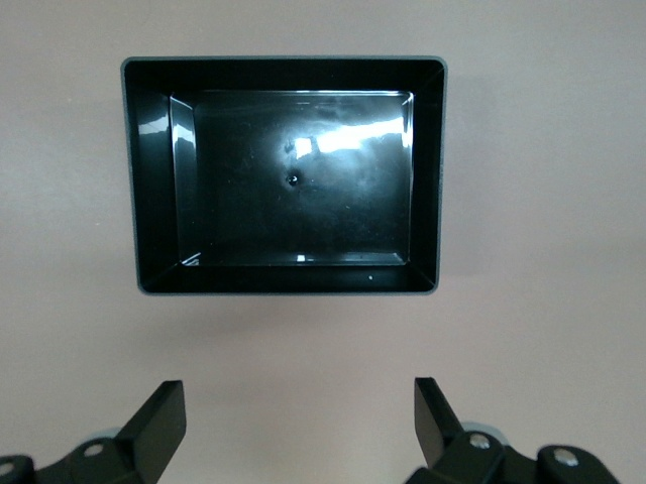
the black box width estimate: 32 cm.
